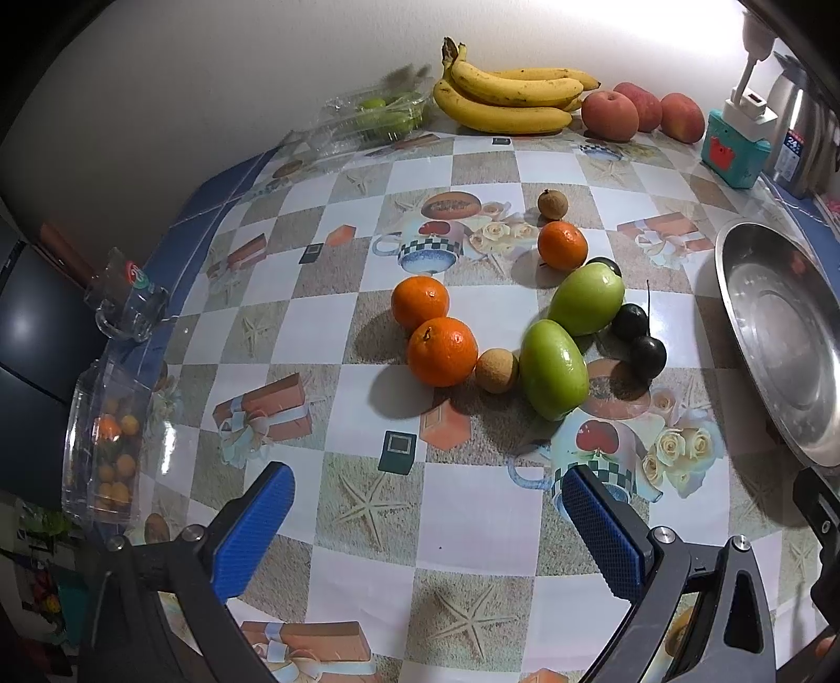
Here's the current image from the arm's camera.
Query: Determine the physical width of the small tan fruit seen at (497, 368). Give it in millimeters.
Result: 24
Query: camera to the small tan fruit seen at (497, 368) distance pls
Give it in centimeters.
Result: 17
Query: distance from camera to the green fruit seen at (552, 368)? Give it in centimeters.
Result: 15
